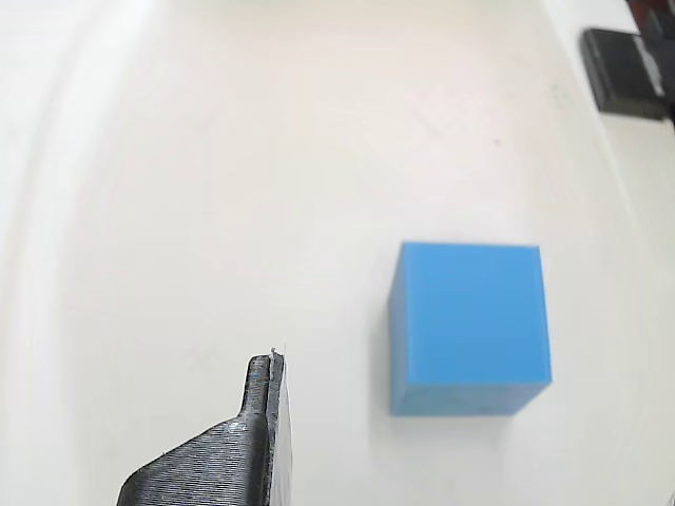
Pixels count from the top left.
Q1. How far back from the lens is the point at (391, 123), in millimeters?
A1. roughly 328 millimeters

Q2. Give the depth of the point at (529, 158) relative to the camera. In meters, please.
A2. roughly 0.326 meters

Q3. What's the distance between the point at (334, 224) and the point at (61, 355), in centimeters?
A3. roughly 12.8 centimeters

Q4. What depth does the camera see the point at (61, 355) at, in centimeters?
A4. roughly 27.0 centimeters

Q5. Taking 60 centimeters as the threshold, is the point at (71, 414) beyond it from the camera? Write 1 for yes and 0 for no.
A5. 0

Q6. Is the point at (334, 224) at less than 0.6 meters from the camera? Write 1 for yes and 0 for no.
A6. 1

